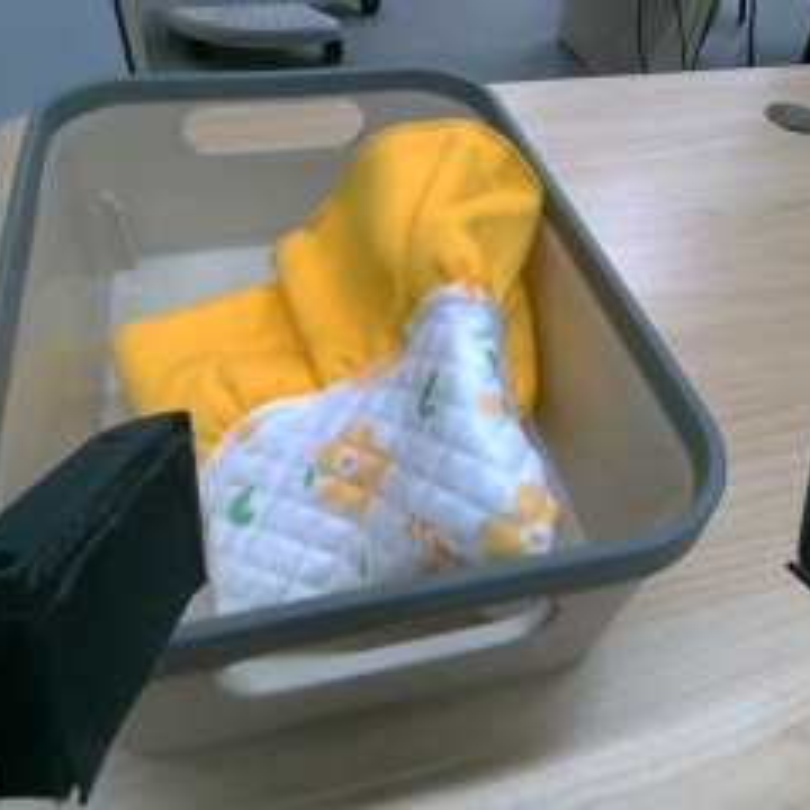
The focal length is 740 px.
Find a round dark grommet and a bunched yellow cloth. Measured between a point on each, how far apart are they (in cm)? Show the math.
Round dark grommet: pixel (798, 116), depth ≈ 53.9 cm
Bunched yellow cloth: pixel (386, 288), depth ≈ 25.3 cm
Difference across the image ≈ 33.8 cm
Depth difference = 53.9 - 25.3 = 28.6 cm
Straight-line distance = √(difference across the image² + depth difference²) = √(33.8² + 28.6²) = 44.3 cm
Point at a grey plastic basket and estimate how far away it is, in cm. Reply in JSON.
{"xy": [656, 413], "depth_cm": 22.2}
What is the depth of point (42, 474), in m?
0.217
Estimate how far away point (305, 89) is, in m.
0.333
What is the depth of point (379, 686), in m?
0.205
